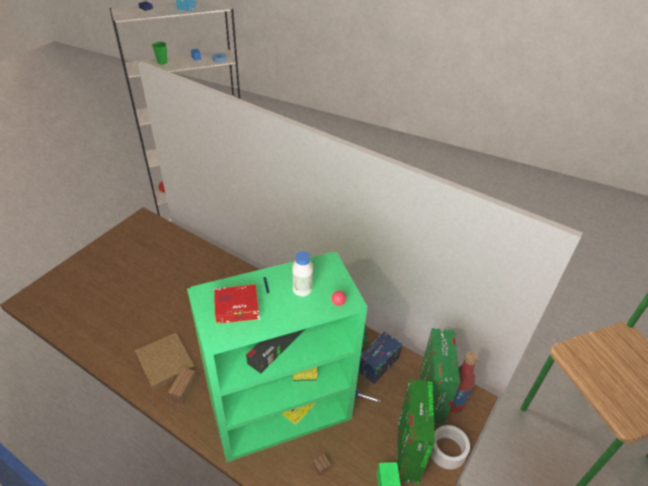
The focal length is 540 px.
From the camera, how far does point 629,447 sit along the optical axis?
7.763ft

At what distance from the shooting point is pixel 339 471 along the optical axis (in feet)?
4.53

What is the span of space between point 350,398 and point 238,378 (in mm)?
349

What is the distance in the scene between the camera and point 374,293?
1.81 meters

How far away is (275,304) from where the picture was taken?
1148 millimetres

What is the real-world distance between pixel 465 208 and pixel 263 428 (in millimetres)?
788

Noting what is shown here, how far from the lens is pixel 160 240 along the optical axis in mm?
1972

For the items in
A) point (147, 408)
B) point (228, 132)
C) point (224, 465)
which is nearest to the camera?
point (224, 465)

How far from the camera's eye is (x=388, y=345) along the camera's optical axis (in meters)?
1.58

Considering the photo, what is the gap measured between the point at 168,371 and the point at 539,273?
41.42 inches

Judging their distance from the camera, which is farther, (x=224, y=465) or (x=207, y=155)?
(x=207, y=155)

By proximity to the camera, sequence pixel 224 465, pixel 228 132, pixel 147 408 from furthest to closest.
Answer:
pixel 228 132, pixel 147 408, pixel 224 465

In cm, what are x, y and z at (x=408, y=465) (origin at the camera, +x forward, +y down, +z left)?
(129.9, 53.5, -20.4)

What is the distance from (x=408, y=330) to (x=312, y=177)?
61.2cm

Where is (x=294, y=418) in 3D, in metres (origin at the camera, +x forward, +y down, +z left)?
(1.462, 0.476, 0.081)

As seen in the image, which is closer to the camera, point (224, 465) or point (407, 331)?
point (224, 465)

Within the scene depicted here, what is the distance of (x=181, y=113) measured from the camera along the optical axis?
1.84m

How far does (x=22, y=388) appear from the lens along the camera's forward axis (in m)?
2.47

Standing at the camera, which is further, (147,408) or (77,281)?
(77,281)

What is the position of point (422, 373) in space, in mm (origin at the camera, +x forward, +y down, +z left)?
(1542, 372, -282)

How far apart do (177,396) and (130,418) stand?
109.6 centimetres

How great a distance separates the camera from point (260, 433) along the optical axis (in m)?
1.43

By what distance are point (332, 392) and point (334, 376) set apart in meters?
0.05
